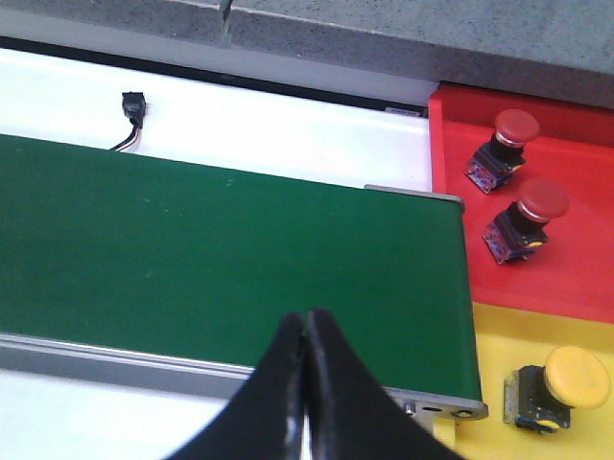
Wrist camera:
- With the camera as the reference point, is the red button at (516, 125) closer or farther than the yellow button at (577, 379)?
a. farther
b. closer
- a. farther
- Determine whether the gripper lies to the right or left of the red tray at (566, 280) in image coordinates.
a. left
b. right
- a. left
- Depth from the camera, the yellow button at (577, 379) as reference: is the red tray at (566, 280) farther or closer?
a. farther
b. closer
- a. farther
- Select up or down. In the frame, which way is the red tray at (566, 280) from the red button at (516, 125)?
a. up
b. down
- b. down
